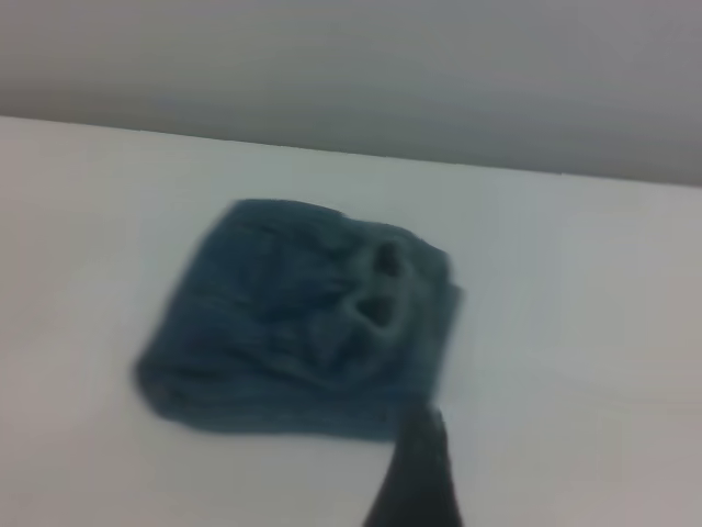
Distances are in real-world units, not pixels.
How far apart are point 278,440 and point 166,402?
0.11 m

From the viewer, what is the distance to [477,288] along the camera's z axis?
26.57 inches

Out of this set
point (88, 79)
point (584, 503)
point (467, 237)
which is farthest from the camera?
point (88, 79)

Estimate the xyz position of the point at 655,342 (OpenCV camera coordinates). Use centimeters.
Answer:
(28.4, 6.7, 61.9)

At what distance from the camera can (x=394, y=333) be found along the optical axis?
61.2 cm

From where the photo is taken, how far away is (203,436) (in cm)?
56.2

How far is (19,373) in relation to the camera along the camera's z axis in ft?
2.04

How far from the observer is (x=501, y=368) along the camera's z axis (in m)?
0.61

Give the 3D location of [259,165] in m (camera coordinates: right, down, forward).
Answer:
(-0.107, -0.129, 0.826)

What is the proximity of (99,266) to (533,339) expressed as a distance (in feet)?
1.48

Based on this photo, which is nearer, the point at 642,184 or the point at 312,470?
the point at 312,470

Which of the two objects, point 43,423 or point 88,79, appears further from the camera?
point 88,79

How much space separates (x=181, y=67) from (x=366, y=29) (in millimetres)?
262

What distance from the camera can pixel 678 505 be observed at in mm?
514

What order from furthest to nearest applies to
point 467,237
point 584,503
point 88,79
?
1. point 88,79
2. point 467,237
3. point 584,503

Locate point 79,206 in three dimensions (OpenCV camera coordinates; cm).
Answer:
(-30.9, -7.2, 78.0)

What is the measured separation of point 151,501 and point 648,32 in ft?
2.27

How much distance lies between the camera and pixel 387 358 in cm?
59.6

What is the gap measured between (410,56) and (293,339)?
407mm

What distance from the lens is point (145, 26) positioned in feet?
2.84

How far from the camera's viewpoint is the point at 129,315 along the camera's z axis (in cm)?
66.1

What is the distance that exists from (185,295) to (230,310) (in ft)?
0.17

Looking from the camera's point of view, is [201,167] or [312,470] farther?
[201,167]
